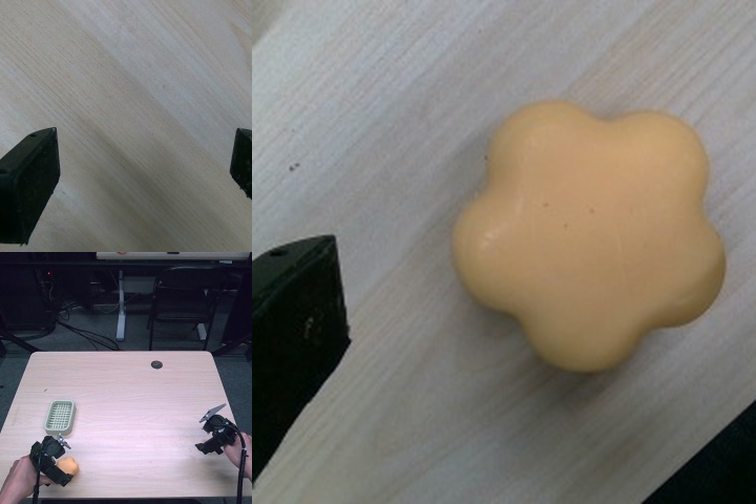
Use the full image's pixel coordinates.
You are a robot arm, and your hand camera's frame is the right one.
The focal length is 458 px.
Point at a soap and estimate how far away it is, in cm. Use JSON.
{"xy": [588, 231], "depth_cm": 9.9}
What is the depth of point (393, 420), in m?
0.139
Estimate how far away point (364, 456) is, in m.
0.140
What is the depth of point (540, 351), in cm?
10.6
